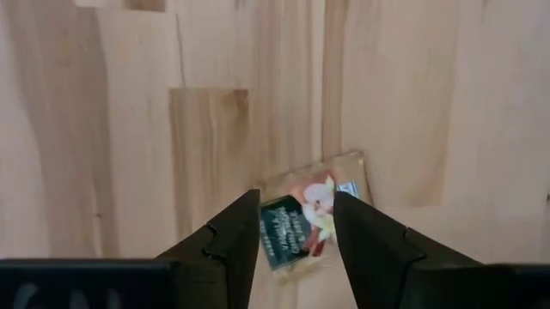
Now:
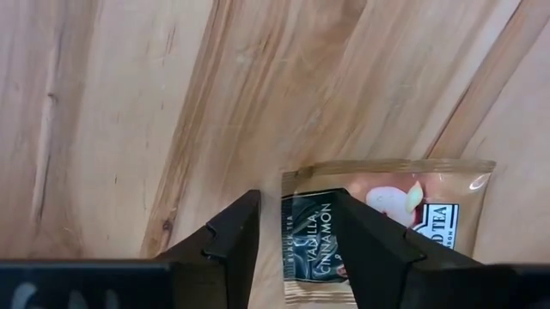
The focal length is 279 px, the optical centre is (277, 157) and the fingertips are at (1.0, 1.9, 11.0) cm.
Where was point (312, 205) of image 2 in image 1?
[272, 212]
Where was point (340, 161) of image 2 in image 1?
[277, 176]
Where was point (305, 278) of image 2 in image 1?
[285, 262]
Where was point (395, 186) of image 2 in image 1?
[317, 182]
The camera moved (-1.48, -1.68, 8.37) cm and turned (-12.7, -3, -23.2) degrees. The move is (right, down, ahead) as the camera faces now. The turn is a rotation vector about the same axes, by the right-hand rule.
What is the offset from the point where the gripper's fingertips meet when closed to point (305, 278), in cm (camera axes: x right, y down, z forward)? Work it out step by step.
In image 1: (285, 262)
Lens distortion: small
With the camera's turn undone = (285, 262) rotated by (12.7, 3, 23.2) degrees = (271, 195)
Disparity in y = 195 - 278 = -83 px
Pixels from centre = 195 - 157 = 38 px
Depth = (focal length * move down - pixels from centre * move ahead) / disparity = (279 * (-1.68) - 38 * 8.37) / (-83) = (-468.72 - 318.06) / (-83) = -786.78 / (-83) = 9.5 cm
Right of the camera = (x - centre x) * depth / focal length = (305 - 277) * 9.5 / 279 = 1.0 cm
Down from the camera = (y - centre y) * depth / focal length = (278 - 157) * 9.5 / 279 = 4.1 cm
Offset = (right, down, depth) - fingertips = (1.0, 4.1, 9.5) - (1.0, 1.9, 11.0) = (0.0, 2.2, -1.5) cm
Would closing now pinch that exact spot? maybe
